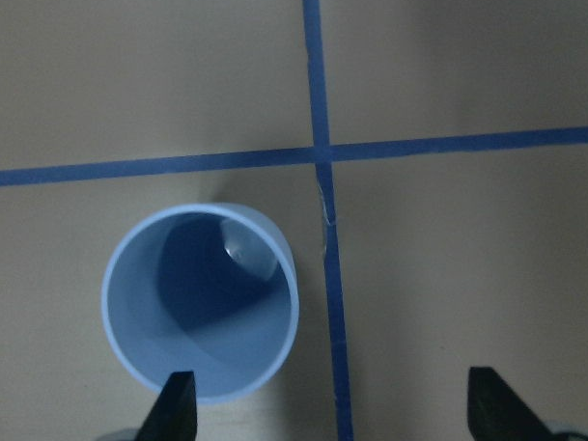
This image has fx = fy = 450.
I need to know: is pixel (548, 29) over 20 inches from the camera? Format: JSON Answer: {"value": false}
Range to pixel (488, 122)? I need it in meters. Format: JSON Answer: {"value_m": 0.267}
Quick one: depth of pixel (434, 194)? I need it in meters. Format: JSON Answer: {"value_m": 0.274}
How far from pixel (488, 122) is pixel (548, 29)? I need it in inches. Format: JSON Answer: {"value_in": 2.5}
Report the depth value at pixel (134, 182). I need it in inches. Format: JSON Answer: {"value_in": 11.0}
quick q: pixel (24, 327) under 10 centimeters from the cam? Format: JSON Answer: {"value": false}
